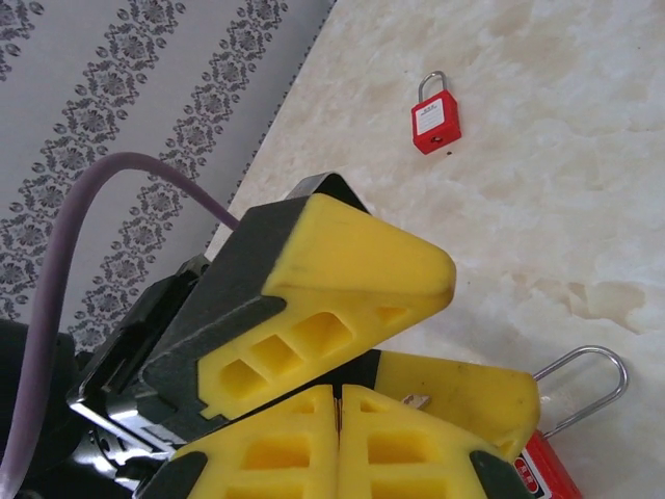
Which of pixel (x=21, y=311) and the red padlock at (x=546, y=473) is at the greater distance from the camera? Pixel (x=21, y=311)
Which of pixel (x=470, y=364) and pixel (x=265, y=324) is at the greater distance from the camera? Pixel (x=470, y=364)
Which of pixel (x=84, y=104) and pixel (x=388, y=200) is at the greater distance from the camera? Pixel (x=84, y=104)
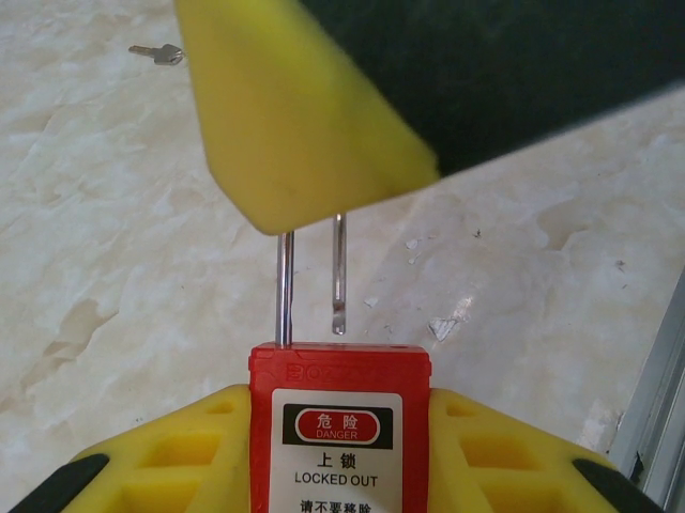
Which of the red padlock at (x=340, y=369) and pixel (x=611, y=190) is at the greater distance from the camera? Pixel (x=611, y=190)
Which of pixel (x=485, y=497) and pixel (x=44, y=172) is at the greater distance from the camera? Pixel (x=44, y=172)
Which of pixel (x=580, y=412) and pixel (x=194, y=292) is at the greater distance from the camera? Pixel (x=194, y=292)
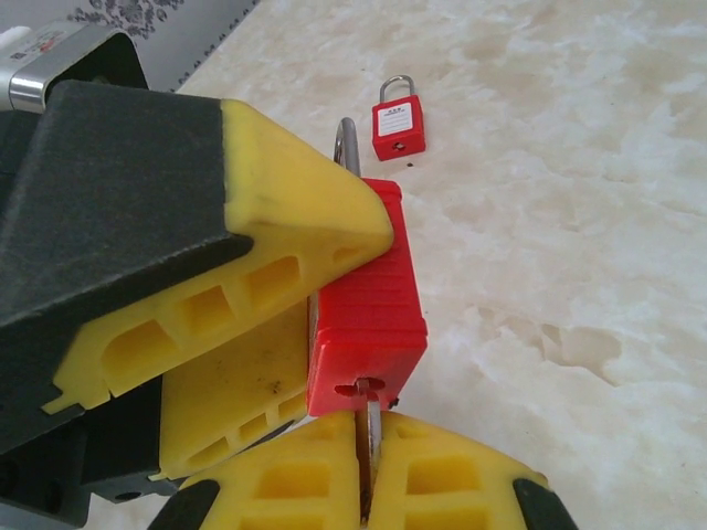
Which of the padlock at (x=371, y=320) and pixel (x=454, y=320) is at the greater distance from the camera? Pixel (x=454, y=320)
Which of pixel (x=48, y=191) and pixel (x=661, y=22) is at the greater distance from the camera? Pixel (x=661, y=22)
